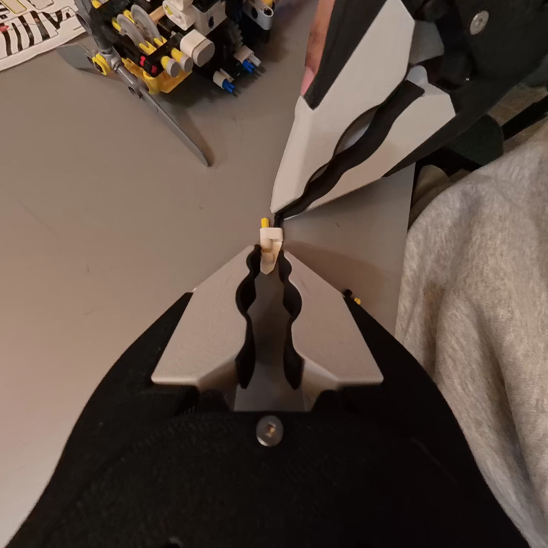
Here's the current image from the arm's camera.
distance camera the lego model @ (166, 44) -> Roughly 0.125 meters.
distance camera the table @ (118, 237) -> Roughly 0.137 meters.
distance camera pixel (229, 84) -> Roughly 0.165 meters.
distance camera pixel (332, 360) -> Roughly 0.070 meters.
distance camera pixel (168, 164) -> Roughly 0.153 meters.
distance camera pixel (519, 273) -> Roughly 0.134 meters.
